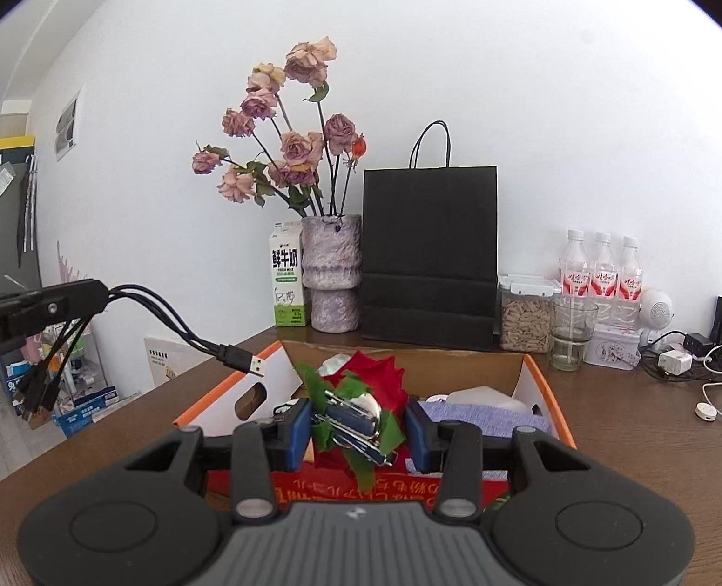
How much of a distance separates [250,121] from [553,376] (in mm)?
723

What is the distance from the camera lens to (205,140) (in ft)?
2.943

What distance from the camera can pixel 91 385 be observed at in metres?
1.376

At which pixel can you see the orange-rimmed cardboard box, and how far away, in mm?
(543, 384), 308 mm

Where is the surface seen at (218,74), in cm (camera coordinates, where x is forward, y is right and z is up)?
(84.2, -42.9, 68.1)

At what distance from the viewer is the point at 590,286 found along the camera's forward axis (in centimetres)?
55.5

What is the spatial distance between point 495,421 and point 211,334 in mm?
955

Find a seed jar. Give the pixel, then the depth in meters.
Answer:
[525, 315], 0.560 meters

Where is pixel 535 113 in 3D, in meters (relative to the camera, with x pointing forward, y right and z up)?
(0.573, 0.351, 0.375)

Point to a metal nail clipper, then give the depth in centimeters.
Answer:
(357, 419), 12.5 centimeters

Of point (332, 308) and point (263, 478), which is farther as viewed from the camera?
point (332, 308)

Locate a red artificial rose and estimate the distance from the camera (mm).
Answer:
[381,380], 141 mm

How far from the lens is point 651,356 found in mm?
488

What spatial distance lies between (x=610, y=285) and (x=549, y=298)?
5.99 inches

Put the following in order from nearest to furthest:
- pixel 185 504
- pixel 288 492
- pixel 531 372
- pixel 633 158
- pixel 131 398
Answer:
pixel 185 504 → pixel 288 492 → pixel 531 372 → pixel 633 158 → pixel 131 398

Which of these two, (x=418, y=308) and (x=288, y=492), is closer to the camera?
(x=288, y=492)

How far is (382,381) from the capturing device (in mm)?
141

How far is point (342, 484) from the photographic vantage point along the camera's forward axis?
216 millimetres

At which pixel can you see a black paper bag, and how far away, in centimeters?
(429, 259), 61.0 centimeters

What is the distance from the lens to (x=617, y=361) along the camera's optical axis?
1.557 feet

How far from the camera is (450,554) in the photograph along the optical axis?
0.132 ft

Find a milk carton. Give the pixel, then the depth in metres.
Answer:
(288,277), 0.751 metres

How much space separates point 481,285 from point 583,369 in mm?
234
